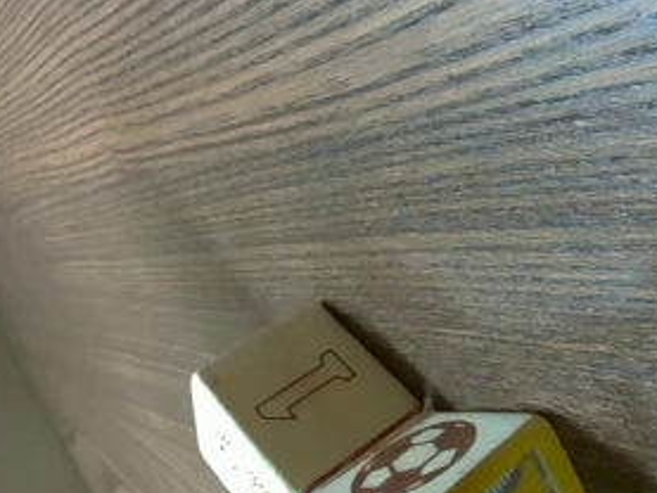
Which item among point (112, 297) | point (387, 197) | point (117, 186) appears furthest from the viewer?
point (112, 297)

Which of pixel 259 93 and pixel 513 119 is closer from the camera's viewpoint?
pixel 513 119

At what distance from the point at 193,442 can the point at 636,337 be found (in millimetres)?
223

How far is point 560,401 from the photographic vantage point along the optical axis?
0.331 feet

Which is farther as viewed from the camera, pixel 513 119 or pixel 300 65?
pixel 300 65

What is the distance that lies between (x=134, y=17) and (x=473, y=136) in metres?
0.088

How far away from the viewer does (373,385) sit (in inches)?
5.27

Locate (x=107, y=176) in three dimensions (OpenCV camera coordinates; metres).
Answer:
(-0.059, -0.019, 0.212)

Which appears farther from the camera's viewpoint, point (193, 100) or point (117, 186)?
point (117, 186)

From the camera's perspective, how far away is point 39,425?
634mm

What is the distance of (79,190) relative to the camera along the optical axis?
0.244 meters

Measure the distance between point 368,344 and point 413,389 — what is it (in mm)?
12

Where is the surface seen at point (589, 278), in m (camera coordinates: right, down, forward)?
(0.030, 0.004, 0.086)

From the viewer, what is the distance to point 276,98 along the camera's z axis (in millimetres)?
122

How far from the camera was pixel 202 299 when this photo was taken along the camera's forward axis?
0.653ft

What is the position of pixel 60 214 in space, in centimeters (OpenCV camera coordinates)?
(-9.4, -1.1, 27.9)

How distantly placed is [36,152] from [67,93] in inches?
2.52

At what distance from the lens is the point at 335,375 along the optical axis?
0.135 meters

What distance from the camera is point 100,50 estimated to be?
174mm

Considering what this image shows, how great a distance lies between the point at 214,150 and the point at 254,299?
0.122 ft

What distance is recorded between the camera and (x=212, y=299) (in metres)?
0.192

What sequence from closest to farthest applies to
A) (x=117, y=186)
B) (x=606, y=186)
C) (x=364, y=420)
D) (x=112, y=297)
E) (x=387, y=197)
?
1. (x=606, y=186)
2. (x=387, y=197)
3. (x=364, y=420)
4. (x=117, y=186)
5. (x=112, y=297)
